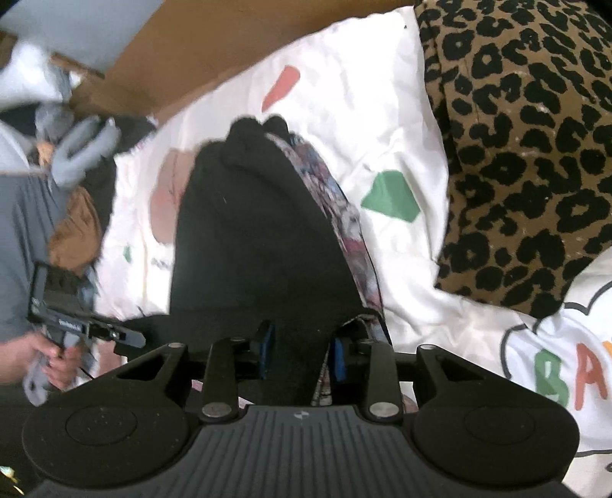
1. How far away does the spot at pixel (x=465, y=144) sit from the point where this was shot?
It's 14 cm away.
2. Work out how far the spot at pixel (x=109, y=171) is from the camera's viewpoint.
It's roughly 61 cm from the lens.
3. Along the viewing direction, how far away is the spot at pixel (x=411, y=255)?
Roughly 20 cm from the viewpoint.
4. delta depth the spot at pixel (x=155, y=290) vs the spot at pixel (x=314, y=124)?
Around 13 cm deeper.
